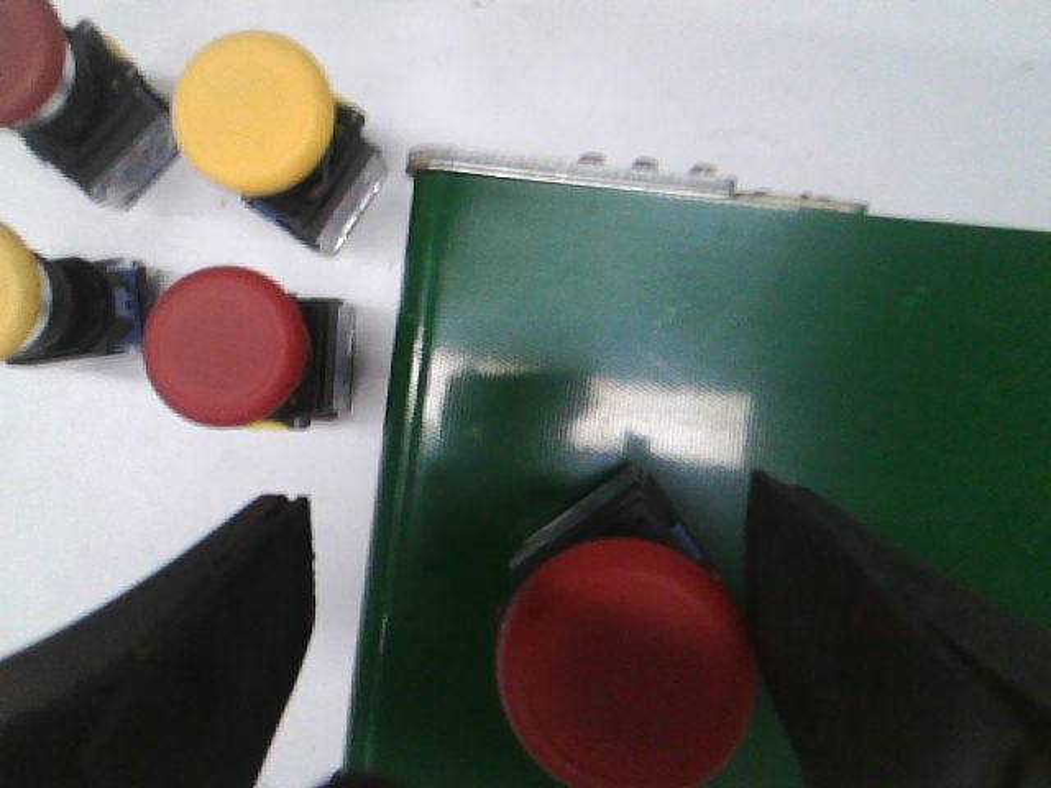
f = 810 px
Question: How wide does the yellow button at pixel 253,105 measure?
Answer: About 38 mm

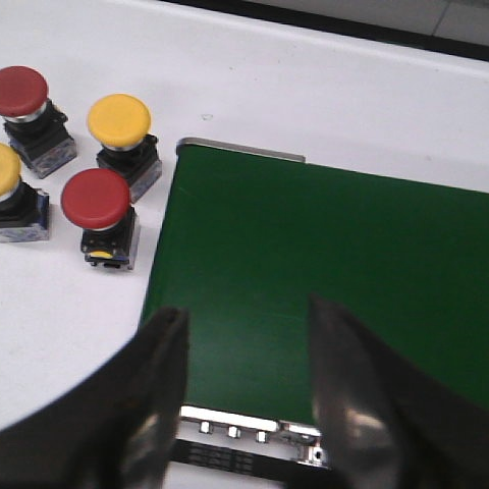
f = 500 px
Question: How wide does the red button at pixel 97,194 measure?
Answer: About 37 mm

